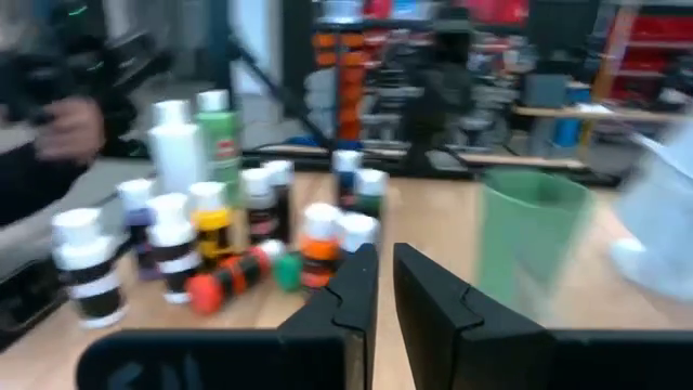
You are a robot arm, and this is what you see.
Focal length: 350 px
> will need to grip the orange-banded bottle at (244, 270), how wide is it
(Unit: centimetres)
3.3
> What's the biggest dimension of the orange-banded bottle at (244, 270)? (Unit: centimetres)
10.3
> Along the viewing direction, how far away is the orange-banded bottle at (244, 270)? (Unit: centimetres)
33.2
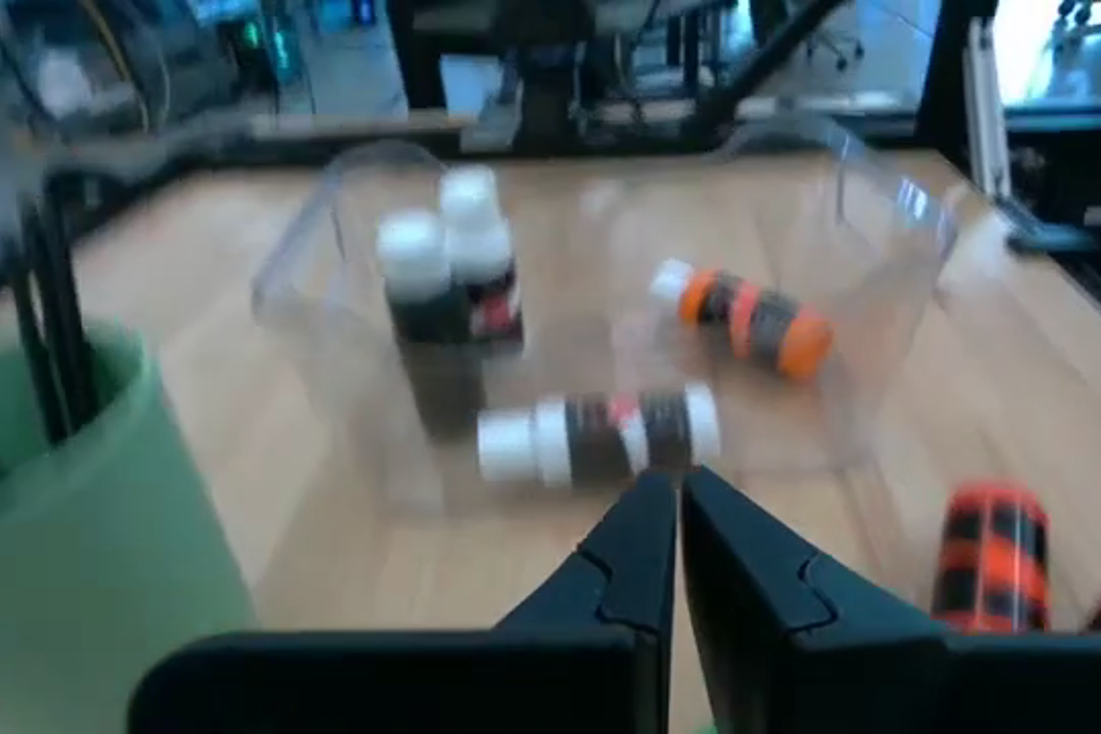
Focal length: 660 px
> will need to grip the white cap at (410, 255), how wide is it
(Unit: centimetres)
2.6
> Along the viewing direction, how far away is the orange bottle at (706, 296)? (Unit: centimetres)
34.8
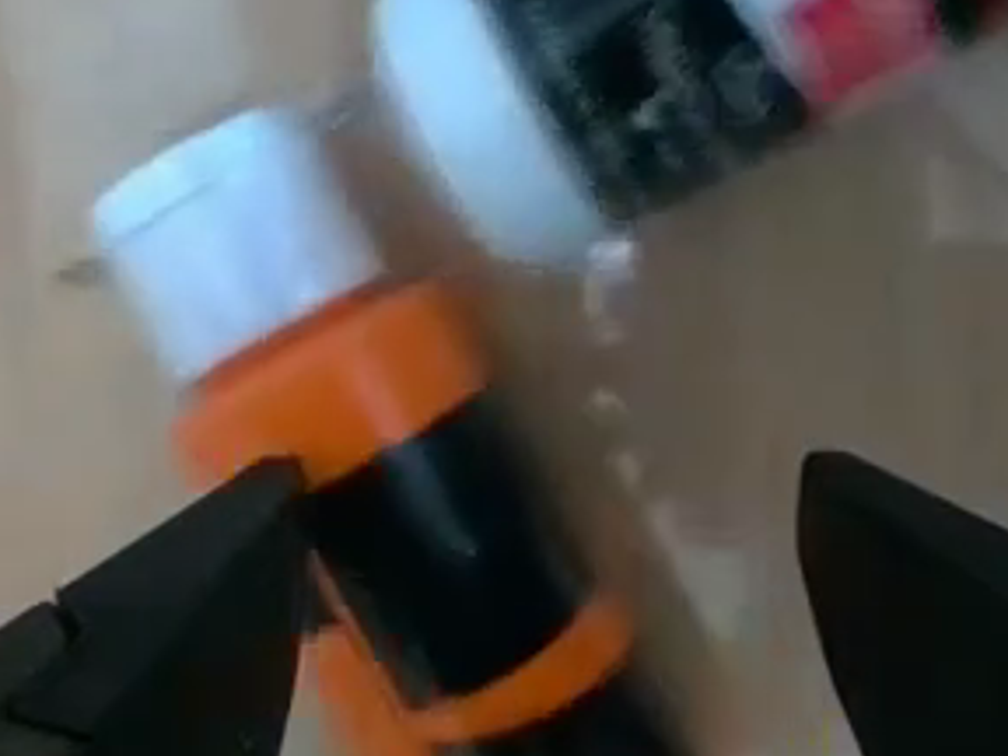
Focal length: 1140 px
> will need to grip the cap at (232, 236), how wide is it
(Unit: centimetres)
2.5
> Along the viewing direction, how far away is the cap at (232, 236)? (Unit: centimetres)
11.5
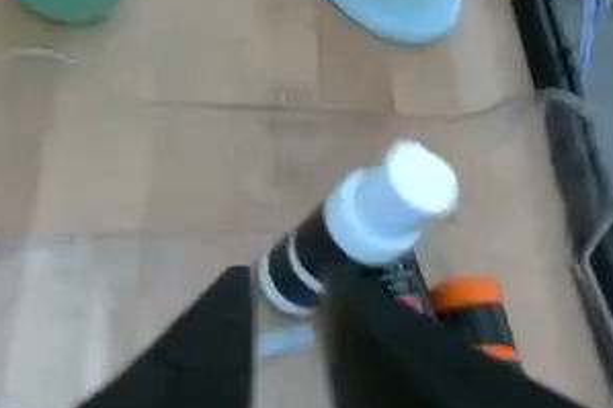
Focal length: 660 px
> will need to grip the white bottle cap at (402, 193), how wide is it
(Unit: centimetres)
2.8
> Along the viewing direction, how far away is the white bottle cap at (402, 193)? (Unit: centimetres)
21.1
